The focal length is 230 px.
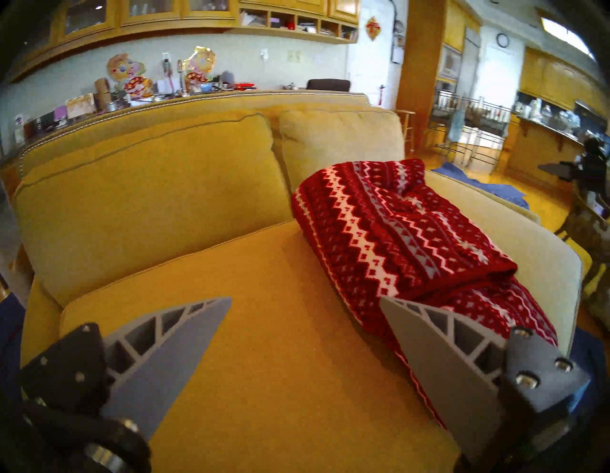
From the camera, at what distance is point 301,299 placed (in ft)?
1.171

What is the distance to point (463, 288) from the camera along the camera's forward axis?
0.774ft

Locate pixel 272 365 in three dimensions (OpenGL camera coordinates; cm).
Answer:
(-3.9, -15.9, -27.2)

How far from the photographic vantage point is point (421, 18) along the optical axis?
255.4 cm

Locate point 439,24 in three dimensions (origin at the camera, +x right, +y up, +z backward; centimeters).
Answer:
(182.0, 283.6, -244.1)

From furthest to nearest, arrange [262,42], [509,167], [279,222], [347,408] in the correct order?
1. [509,167]
2. [262,42]
3. [279,222]
4. [347,408]

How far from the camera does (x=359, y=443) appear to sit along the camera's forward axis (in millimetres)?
204

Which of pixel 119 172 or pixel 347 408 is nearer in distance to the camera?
pixel 347 408

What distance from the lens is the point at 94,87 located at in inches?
47.16

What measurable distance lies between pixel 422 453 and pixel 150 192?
59.0 centimetres

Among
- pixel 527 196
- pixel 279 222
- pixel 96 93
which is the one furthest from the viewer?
pixel 527 196

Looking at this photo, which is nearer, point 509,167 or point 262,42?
point 262,42

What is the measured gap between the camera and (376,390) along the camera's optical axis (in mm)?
250

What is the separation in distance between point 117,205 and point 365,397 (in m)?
0.526

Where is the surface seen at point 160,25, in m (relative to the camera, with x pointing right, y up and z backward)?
(-0.932, 1.357, -1.149)

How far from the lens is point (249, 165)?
0.564 metres

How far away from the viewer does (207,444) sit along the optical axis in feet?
0.644

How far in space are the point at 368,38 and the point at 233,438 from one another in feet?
11.943

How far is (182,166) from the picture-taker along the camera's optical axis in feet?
1.551

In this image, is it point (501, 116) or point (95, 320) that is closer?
point (95, 320)

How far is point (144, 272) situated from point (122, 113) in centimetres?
47.8

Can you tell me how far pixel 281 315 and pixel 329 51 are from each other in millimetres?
2945

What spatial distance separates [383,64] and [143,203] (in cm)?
363.8
